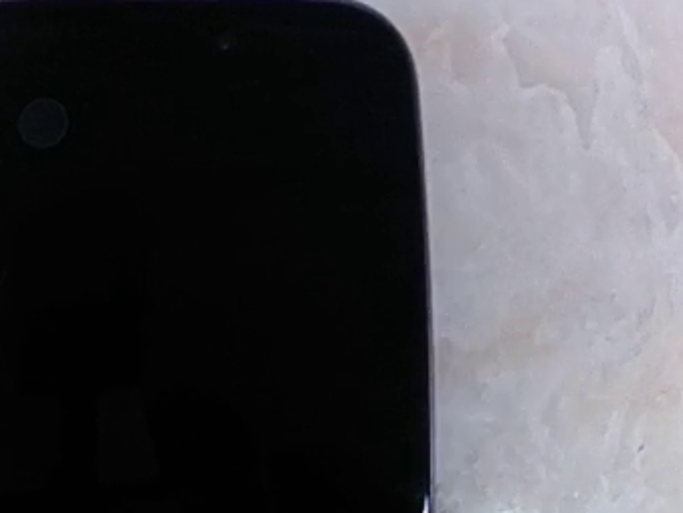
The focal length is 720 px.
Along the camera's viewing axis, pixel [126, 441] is 9 cm out.
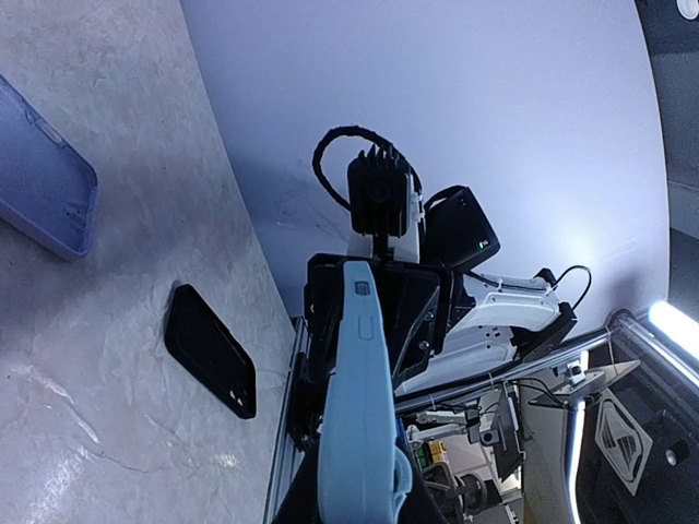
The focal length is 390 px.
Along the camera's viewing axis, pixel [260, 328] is 52 cm out.
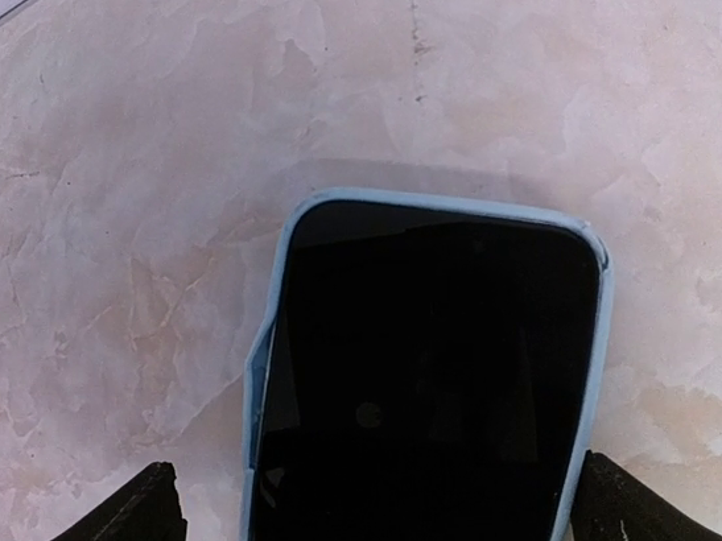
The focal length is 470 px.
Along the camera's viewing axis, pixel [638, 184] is 10 cm out.
